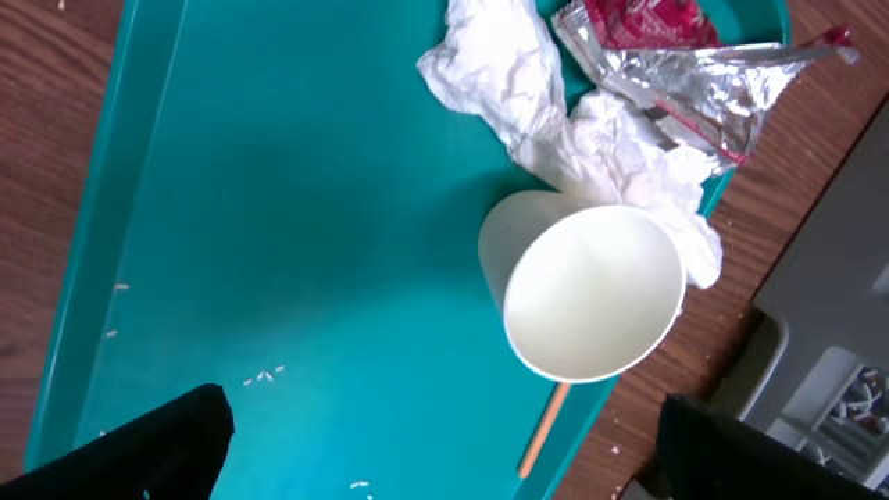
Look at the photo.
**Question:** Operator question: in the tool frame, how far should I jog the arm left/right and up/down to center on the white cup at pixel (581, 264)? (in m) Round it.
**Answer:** right: 0.07 m, down: 0.04 m

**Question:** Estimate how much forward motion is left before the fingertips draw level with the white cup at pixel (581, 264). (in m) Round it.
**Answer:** 0.13 m

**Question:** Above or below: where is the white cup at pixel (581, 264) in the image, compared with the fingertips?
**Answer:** above

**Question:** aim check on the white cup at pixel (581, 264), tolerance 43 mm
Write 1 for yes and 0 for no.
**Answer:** 0

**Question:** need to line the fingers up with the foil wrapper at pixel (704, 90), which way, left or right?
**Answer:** right

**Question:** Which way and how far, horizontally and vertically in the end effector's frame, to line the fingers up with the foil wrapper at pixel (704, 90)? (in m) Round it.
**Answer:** right: 0.12 m, up: 0.05 m

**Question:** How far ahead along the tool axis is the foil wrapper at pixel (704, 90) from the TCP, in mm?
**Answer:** 150 mm

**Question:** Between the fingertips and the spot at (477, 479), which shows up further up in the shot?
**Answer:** the fingertips

